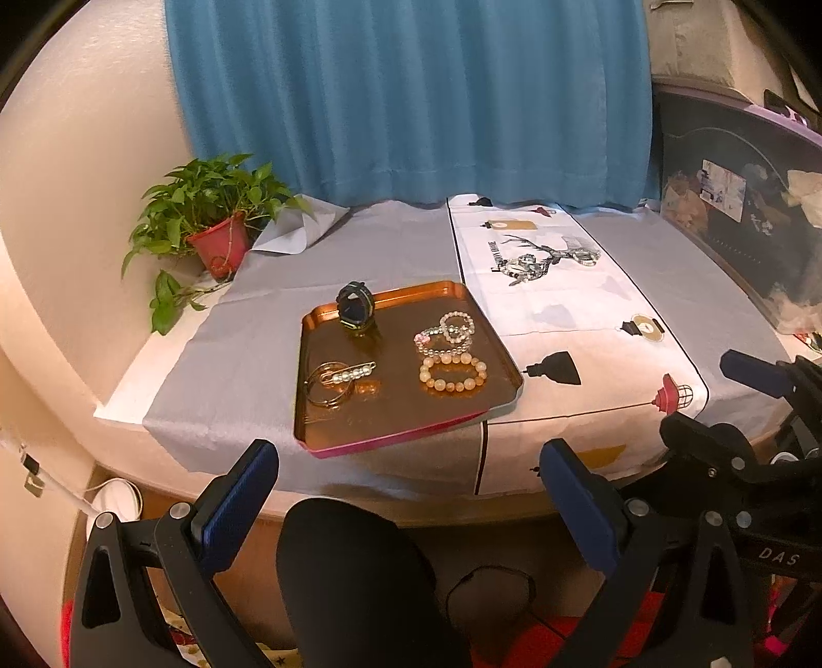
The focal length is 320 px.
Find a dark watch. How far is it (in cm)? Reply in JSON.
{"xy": [355, 300], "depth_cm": 42.2}
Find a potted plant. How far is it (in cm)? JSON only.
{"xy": [204, 214], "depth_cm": 54.2}
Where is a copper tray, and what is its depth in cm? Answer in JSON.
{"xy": [389, 407], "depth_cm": 34.4}
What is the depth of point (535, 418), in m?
0.304
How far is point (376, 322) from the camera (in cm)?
45.5
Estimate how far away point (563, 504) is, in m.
0.084
